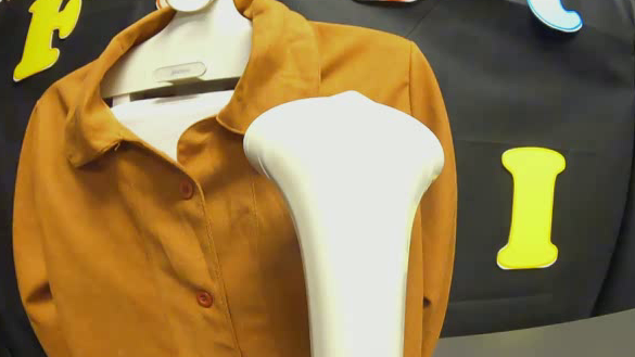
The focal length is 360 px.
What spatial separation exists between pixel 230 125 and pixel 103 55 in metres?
0.16

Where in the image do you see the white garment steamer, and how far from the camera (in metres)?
(353, 262), 0.110 metres

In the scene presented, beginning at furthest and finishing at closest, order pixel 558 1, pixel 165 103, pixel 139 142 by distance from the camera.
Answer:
pixel 558 1 → pixel 165 103 → pixel 139 142

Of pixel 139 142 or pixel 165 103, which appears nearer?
pixel 139 142

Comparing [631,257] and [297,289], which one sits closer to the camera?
[297,289]

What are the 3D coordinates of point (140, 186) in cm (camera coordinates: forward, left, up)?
(26.4, 14.4, -0.2)

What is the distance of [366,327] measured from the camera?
0.337 ft

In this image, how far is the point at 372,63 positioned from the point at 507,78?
1.821ft

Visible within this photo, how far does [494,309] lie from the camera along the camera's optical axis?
73.1 centimetres

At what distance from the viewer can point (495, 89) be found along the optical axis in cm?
67.3

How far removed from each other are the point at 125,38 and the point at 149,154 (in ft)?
0.45

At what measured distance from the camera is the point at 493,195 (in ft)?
2.30

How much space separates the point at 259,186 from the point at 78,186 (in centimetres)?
17.7

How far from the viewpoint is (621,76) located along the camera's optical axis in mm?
642

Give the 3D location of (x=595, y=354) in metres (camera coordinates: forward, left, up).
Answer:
(0.269, -0.323, -0.223)

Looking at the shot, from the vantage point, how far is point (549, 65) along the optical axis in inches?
25.86

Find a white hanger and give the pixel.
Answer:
[190, 50]

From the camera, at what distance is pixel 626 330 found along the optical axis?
11.51 inches

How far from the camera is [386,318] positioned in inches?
4.13
